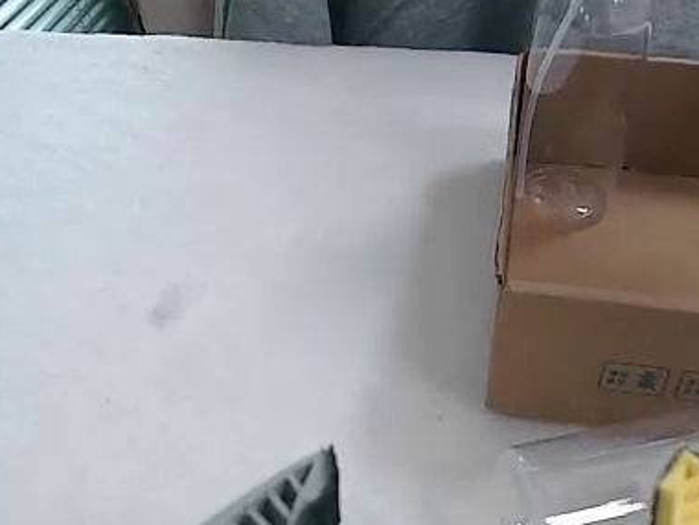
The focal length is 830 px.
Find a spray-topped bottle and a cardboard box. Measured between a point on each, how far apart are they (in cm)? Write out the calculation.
Spray-topped bottle: at (595, 8), depth ≈ 30.0 cm
Cardboard box: at (668, 336), depth ≈ 24.4 cm
Offset across the image ≈ 11.6 cm
Depth offset = 30.0 - 24.4 = 5.6 cm
Straight-line distance = √(offset across the image² + depth offset²) = √(11.6² + 5.6²) = 12.9 cm
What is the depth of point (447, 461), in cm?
27.7
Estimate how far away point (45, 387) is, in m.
0.305
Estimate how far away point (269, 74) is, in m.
0.457
